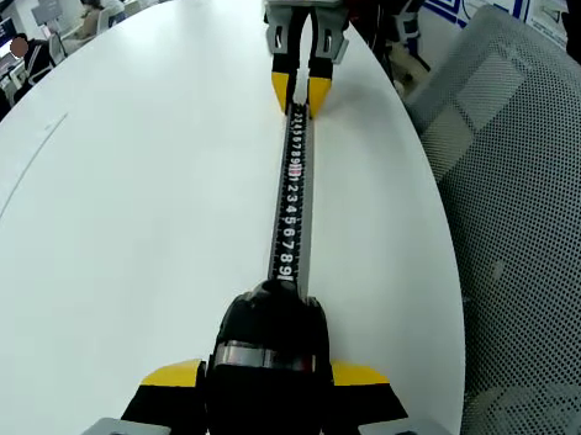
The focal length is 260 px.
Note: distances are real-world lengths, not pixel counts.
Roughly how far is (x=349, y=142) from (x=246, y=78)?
0.645 ft

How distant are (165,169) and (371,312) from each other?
23.0cm

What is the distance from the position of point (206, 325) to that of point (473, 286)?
0.228m

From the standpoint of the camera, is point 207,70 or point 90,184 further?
point 207,70

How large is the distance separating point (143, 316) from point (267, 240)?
113 millimetres

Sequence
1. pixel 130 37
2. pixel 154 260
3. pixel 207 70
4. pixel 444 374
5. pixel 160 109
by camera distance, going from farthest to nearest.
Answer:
pixel 130 37 → pixel 207 70 → pixel 160 109 → pixel 154 260 → pixel 444 374

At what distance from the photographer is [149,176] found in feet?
0.782

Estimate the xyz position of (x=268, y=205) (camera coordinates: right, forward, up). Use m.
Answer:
(-0.018, 0.217, 0.010)

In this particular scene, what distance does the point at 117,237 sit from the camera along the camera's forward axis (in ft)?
0.658

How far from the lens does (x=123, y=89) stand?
14.40 inches

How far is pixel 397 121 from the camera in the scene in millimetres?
286

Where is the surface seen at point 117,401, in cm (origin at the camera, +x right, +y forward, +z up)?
(-12.6, 12.5, -13.4)

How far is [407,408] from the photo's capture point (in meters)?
0.130

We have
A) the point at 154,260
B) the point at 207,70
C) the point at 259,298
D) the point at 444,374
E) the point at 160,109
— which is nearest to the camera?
the point at 259,298

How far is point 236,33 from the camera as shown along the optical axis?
484mm

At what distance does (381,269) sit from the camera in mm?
187

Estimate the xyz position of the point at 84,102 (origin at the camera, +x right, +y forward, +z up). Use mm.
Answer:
(-404, 365, 240)

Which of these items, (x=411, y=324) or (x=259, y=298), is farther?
(x=411, y=324)

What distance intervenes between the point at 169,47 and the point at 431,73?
54.6cm

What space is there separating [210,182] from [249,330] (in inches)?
6.88

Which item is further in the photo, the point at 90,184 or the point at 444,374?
the point at 90,184

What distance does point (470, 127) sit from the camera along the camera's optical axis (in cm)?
22.6

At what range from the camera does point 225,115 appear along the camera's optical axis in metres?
0.290
